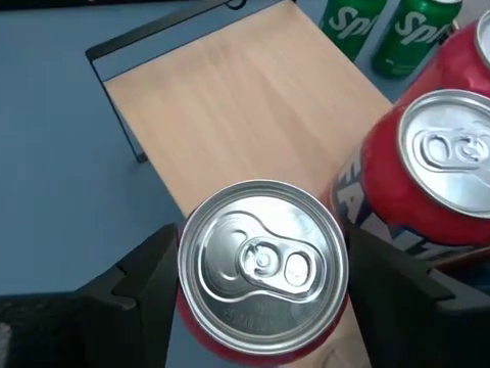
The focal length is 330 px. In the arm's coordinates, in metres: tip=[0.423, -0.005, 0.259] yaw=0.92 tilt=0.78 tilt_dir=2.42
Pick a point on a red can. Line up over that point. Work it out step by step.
Red can: pixel (262, 260)
Going straight down, the gripper lands at: (264, 241)
Offset right in the picture ≈ -0.003 m
Offset up in the picture ≈ -0.008 m
Picture right, in the arm's axes = (cos(yaw), sin(yaw)) = (cos(0.92), sin(0.92)) = (0.606, 0.796)
Picture up, in the arm's axes = (-sin(yaw), cos(yaw)) = (-0.796, 0.606)
Move = offset right · picture right + offset up · picture up = -0.003 · (0.606, 0.796) + (-0.008) · (-0.796, 0.606) = (0.005, -0.007) m
Target = tip + move = (0.423, -0.005) + (0.005, -0.007) = (0.428, -0.012) m
Length of the move = √(0.005² + (-0.007)²) = 0.009 m
Lined up before moving (within 0.02 m)? 0.009 < 0.02, so yes
